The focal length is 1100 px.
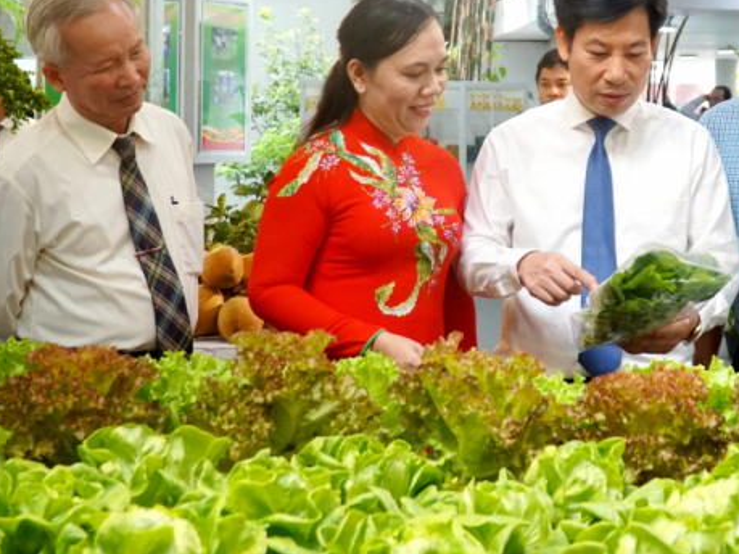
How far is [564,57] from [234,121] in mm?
9142

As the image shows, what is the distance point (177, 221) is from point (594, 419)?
1.19 meters

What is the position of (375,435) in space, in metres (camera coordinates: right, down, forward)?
(0.01, 0.20, 1.42)

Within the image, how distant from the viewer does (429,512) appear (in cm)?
110

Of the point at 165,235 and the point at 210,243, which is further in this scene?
the point at 210,243

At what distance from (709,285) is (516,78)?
1515 centimetres

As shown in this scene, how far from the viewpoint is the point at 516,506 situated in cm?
110

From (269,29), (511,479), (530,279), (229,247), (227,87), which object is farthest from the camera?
(269,29)

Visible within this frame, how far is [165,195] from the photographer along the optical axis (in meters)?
2.28

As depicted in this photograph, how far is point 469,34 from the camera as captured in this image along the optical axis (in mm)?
5324

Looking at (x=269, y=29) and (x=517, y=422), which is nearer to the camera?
(x=517, y=422)

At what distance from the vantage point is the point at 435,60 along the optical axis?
6.76ft

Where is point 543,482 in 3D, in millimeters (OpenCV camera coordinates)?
(186, 220, 1177)

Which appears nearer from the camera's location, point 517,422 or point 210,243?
point 517,422

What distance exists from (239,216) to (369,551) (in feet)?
12.2

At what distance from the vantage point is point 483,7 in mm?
4977

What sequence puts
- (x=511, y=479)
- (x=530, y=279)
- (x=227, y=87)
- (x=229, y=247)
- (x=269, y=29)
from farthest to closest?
(x=269, y=29) → (x=227, y=87) → (x=229, y=247) → (x=530, y=279) → (x=511, y=479)

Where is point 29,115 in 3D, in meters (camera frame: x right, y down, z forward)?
(-0.95, -0.45, 3.12)

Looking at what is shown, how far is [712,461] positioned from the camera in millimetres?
1301

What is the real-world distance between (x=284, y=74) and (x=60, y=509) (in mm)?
14321

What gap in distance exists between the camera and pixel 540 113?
2.13m

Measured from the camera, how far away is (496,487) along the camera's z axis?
3.74 ft

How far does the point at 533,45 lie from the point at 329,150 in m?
14.7
